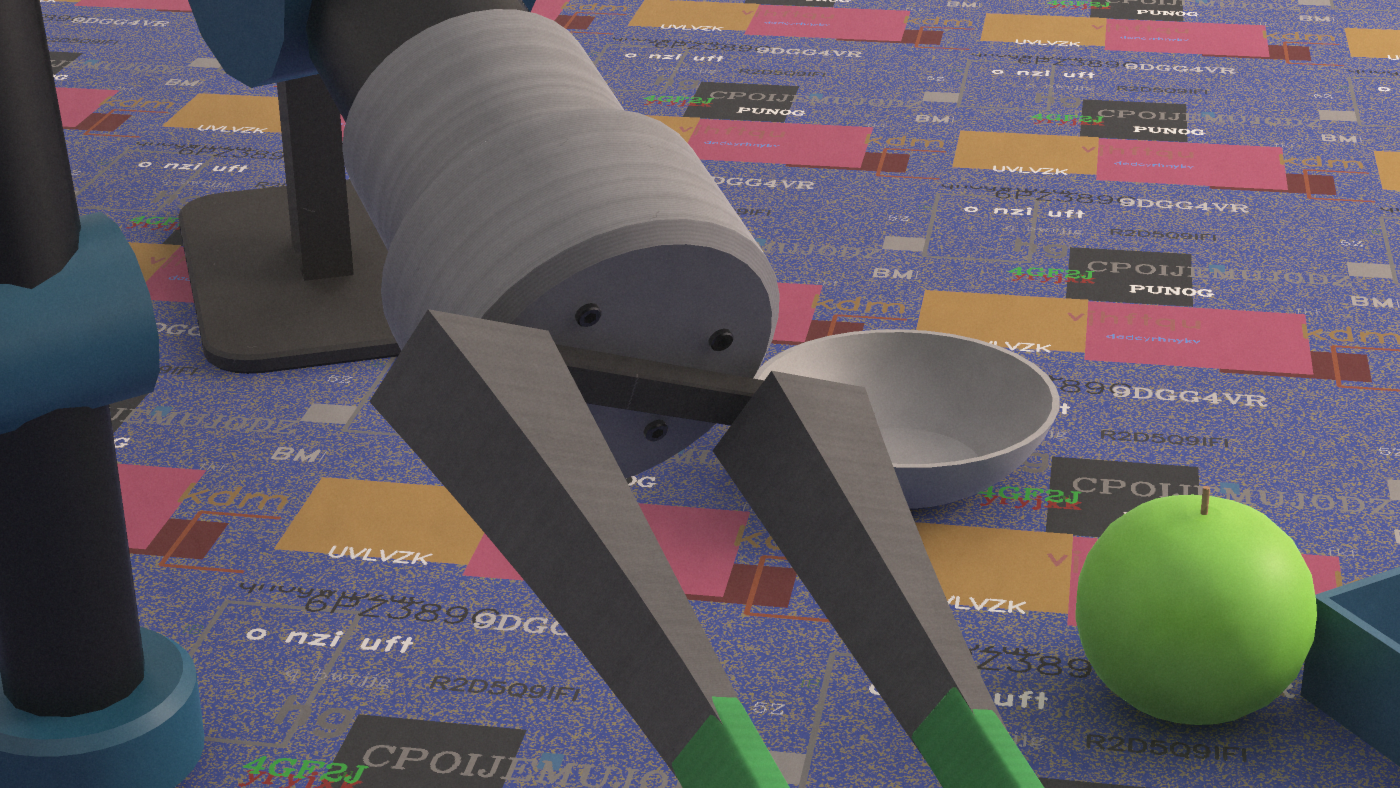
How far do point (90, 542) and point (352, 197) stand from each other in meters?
0.535

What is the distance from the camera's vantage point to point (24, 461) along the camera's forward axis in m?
0.732

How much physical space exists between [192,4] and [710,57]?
0.974 meters

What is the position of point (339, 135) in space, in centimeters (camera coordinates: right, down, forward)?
(-17.6, -12.6, 113.6)

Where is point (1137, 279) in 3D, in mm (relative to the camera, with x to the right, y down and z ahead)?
(222, -58, 1179)

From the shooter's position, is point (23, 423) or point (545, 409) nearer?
point (545, 409)

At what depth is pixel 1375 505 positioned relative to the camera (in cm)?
96.6

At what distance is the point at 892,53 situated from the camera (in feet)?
4.964

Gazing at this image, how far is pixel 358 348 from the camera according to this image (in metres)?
1.097

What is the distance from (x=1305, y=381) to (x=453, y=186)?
70.8cm

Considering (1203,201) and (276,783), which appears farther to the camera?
(1203,201)

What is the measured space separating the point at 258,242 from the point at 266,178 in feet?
0.396

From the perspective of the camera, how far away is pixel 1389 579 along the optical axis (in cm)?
83.3

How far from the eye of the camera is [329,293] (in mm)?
1149

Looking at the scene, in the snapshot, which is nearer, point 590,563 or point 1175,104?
point 590,563

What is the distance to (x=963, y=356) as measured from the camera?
1027mm

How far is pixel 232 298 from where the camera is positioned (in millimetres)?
1145

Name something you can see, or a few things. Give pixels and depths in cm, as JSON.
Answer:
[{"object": "bowl", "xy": [937, 404], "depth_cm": 102.7}]
